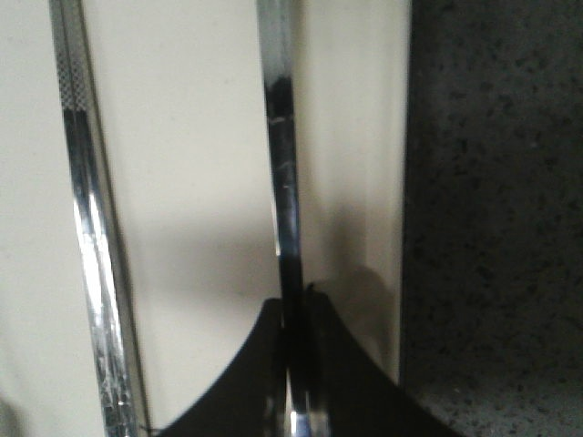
Q: I want to know how far point (x=49, y=391) is from point (x=415, y=204).
A: 5.3 inches B: 3.4 inches
A: A
Q: I want to know how far point (x=438, y=373) is from point (x=120, y=150).
A: 2.4 inches B: 4.3 inches C: 7.8 inches
A: B
Q: I want to know how far point (x=506, y=321) is from point (x=272, y=316).
A: 5.0 inches B: 2.5 inches
A: B
Q: Point (x=272, y=316) vs point (x=120, y=150), which is nearer the lens?
A: point (x=272, y=316) B: point (x=120, y=150)
A: A
Q: What's the camera's distance to point (x=311, y=55)?
A: 3.0 inches B: 4.4 inches
A: B
Q: what depth is point (x=438, y=373) at
A: 2.2 inches B: 4.9 inches C: 3.3 inches
A: B
Q: If I'm looking through this camera, how far away is point (x=49, y=391)?
A: 6.0 inches B: 3.6 inches
A: A
Q: Quick one: depth of point (x=415, y=204)?
A: 4.6 inches B: 2.6 inches
A: A
